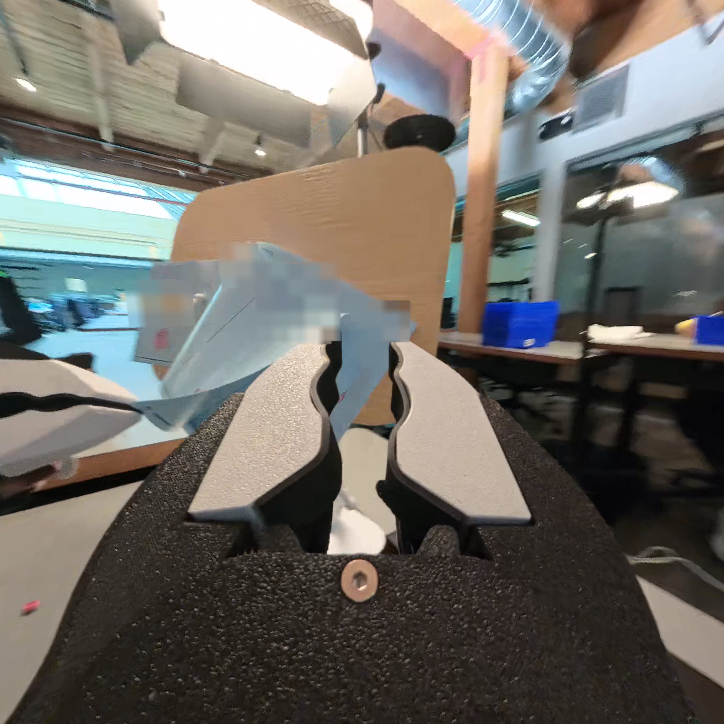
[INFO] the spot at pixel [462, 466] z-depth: 7 cm
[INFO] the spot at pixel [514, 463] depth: 7 cm
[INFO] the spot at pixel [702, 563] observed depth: 118 cm
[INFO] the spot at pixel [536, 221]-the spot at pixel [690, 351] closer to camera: the spot at pixel [690, 351]
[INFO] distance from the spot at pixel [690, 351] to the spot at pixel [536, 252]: 294 cm
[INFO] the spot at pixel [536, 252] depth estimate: 354 cm
